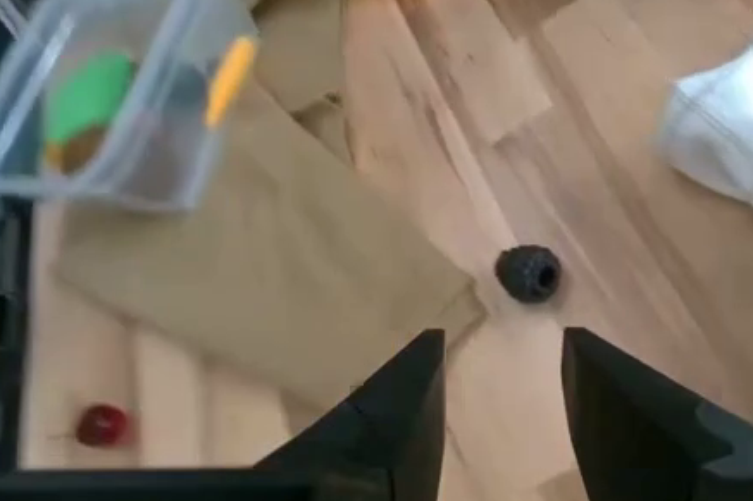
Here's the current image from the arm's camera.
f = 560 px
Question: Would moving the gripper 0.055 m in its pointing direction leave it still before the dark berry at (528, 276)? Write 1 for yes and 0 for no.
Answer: 1

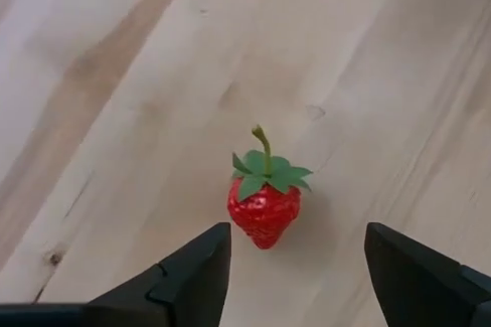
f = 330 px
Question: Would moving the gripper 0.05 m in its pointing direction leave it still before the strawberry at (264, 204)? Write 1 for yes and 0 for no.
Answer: 0

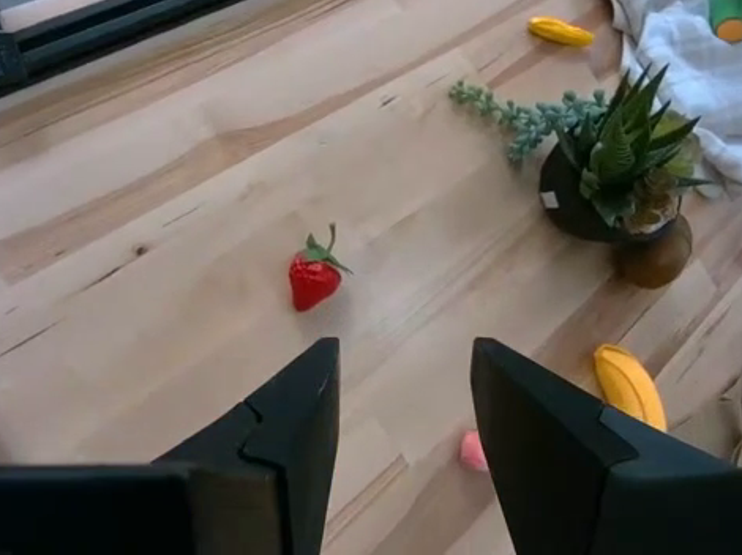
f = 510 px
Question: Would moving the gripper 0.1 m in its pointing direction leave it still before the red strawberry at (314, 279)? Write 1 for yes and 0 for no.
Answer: 1

